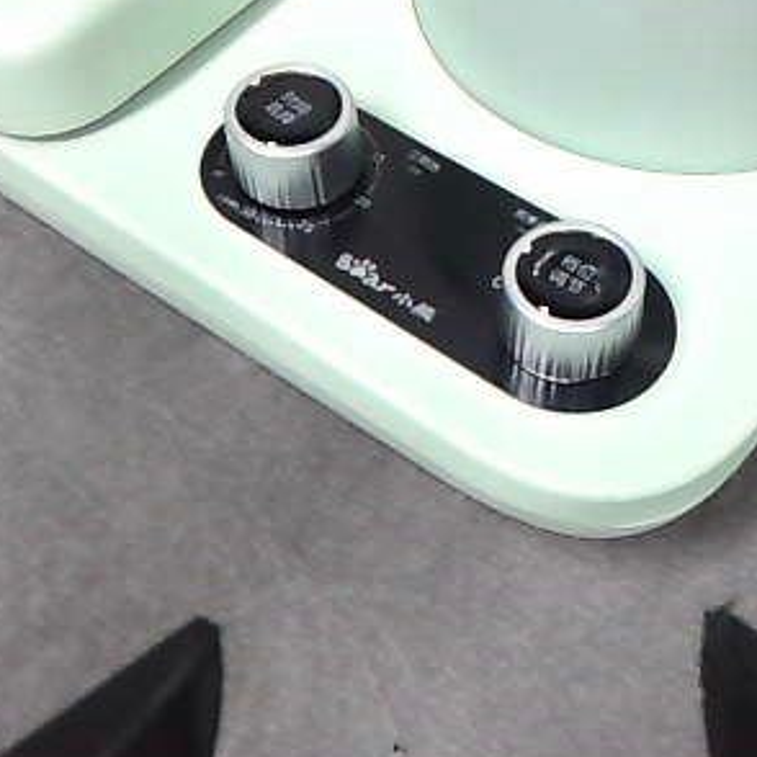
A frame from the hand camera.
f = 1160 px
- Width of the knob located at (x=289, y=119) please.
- approx. 3.3 centimetres
